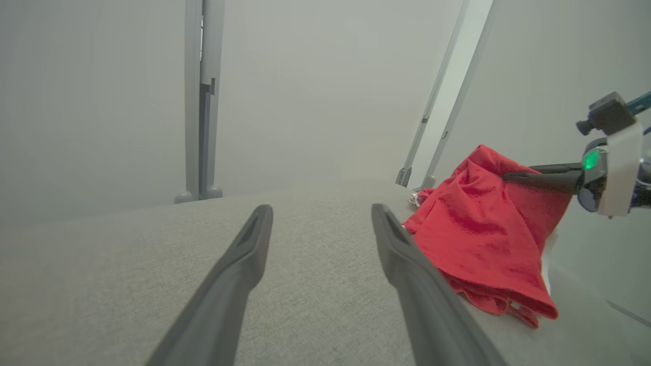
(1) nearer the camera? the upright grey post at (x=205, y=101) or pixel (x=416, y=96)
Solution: upright grey post at (x=205, y=101)
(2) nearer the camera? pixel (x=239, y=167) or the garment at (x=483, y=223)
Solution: garment at (x=483, y=223)
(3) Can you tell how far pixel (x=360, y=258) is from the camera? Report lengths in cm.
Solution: 27.3
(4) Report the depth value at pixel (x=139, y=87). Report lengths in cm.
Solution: 43.0
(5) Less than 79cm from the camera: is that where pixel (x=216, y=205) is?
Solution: Yes
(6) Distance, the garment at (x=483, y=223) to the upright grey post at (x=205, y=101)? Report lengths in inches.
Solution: 21.9
